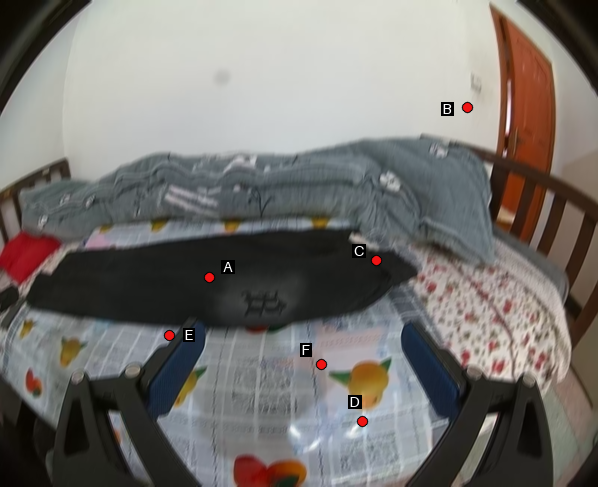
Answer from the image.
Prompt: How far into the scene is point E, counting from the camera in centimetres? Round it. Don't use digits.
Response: Thirty centimetres

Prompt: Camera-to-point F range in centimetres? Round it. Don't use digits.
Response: Twenty-seven centimetres

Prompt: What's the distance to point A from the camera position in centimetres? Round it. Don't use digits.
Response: Thirty-eight centimetres

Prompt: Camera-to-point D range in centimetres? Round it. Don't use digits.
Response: Twenty-two centimetres

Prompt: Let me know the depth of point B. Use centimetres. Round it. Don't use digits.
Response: Seventy-five centimetres

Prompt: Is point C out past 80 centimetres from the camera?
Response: Nope

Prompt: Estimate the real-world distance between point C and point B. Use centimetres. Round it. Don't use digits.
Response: One hundred six centimetres

